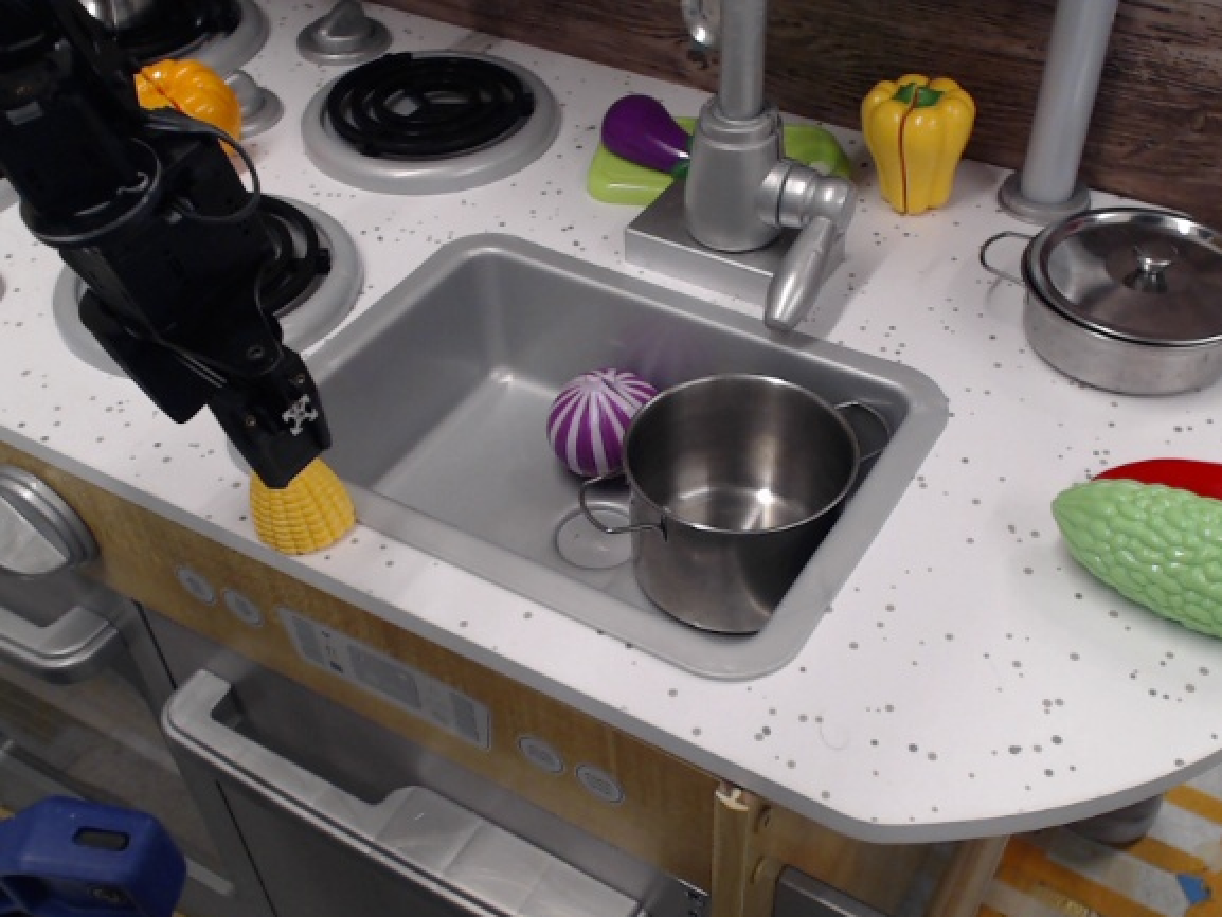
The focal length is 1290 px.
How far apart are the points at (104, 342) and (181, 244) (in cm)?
7.0
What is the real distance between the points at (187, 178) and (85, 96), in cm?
3.8
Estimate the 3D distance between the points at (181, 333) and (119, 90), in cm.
7.4
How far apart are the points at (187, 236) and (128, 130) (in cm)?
3.4
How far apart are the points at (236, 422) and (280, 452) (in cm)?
3.0
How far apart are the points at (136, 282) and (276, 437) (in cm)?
6.8
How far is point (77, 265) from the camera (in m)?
0.406
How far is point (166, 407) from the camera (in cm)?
44.4
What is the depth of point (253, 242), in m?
0.392
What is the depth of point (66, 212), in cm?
34.7
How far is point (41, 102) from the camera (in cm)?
32.2
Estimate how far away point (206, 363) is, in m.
0.399
